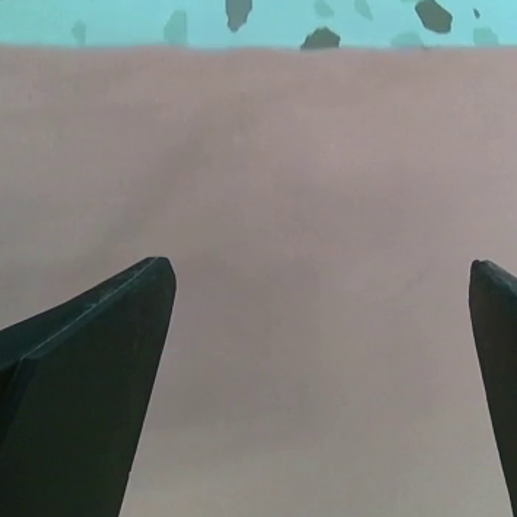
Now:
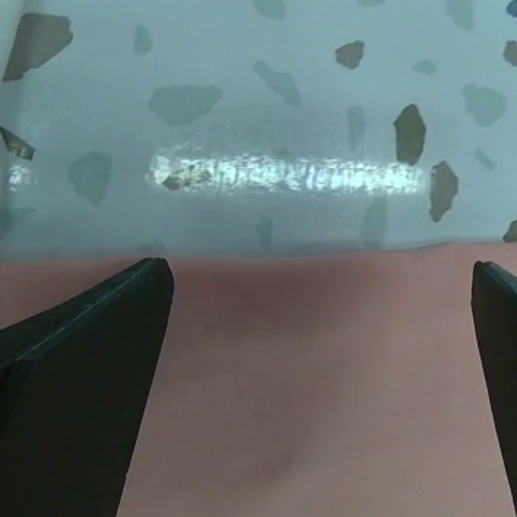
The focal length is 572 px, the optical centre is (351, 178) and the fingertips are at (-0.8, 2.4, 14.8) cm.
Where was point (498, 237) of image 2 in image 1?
[295, 46]
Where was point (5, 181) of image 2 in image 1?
out of view
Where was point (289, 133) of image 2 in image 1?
out of view
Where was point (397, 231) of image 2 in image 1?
[199, 37]
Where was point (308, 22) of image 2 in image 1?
out of view
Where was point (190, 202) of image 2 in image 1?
[14, 7]
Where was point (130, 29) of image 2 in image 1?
out of view
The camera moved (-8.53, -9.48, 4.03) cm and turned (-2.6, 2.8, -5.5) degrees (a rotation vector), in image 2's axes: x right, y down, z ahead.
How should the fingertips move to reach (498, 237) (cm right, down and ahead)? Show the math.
Same point in image 1: (295, 46)
Lens distortion: small
Corrected for the turn = (295, 46) rotated by (2.6, -2.8, 5.5) degrees = (280, 11)
Disparity in y = 11 − 237 = -226 px
Pixels from centre = 11 − 178 = -167 px
Depth = (focal length × move down − pixels from centre × move ahead) ÷ disparity = (572 × (-9.48) − (-167) × 4.03) ÷ (-226) = (-5422.56 − (-673.01)) ÷ (-226) = -4749.55 ÷ (-226) = 21.0 cm
Right of the camera = (x − centre x) × depth ÷ focal length = (498 − 351) × 21.0 ÷ 572 = 5.4 cm
Down from the camera = (y − centre y) × depth ÷ focal length = (237 − 178) × 21.0 ÷ 572 = 2.2 cm
Offset = (right, down, depth) − fingertips = (5.4, 2.2, 21.0) − (-0.8, 2.4, 14.8) = (6.2, -0.2, 6.2) cm
Would closing now pinch that exact spot? no
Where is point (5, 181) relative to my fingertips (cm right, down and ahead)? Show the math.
Same point in image 1: out of view, so can't triangulate
Estimated depth ≈ 14.7 cm
Right of the camera = (x − centre x) × depth ÷ focal length = (5 − 351) × 14.7 ÷ 572 = -8.9 cm
Down from the camera = (y − centre y) × depth ÷ focal length = (181 − 178) × 14.7 ÷ 572 = 0.1 cm
Offset = (right, down, depth) − fingertips = (-8.9, 0.1, 14.7) − (-0.8, 2.4, 14.8) = (-8.1, -2.3, -0.1) cm
Would closing now pinch that exact spot? no
